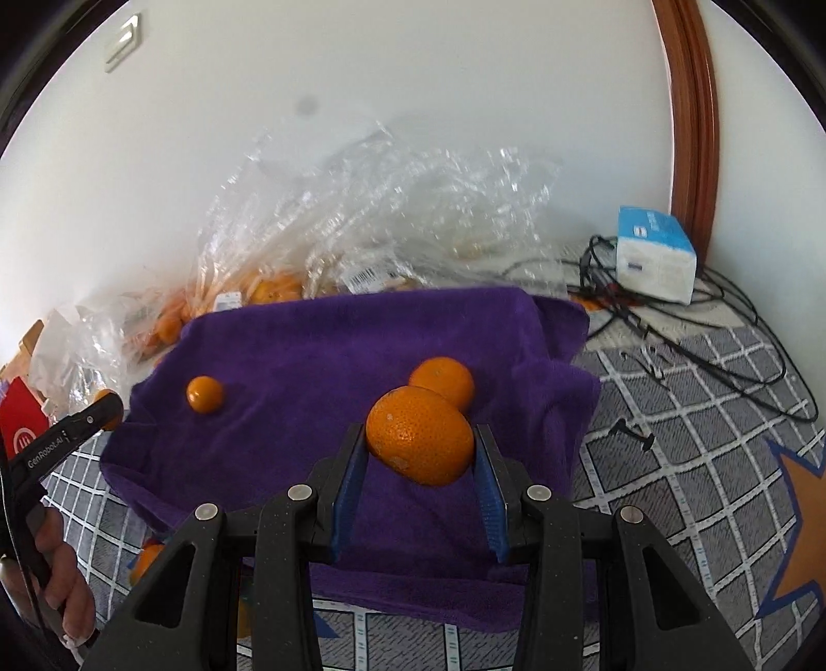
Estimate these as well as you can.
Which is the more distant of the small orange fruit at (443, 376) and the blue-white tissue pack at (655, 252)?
It would be the blue-white tissue pack.
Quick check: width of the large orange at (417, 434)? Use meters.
0.038 m wide.
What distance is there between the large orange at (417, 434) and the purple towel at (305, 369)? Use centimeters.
Around 17.4 cm.
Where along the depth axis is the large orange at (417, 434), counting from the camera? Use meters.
Somewhere near 0.098 m.
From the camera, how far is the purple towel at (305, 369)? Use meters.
It's roughly 0.246 m from the lens.
